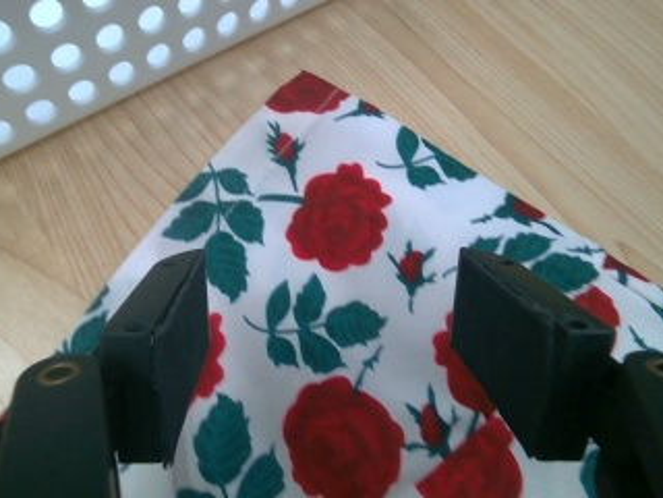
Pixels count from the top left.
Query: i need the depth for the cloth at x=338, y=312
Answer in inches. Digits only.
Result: 5.6
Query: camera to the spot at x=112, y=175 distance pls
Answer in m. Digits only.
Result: 0.145
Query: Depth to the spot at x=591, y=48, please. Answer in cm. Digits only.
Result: 20.8
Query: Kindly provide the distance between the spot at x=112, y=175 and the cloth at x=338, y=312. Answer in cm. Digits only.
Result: 8.8
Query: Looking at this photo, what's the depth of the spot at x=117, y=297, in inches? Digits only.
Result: 5.1
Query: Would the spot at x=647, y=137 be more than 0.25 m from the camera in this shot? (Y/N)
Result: N
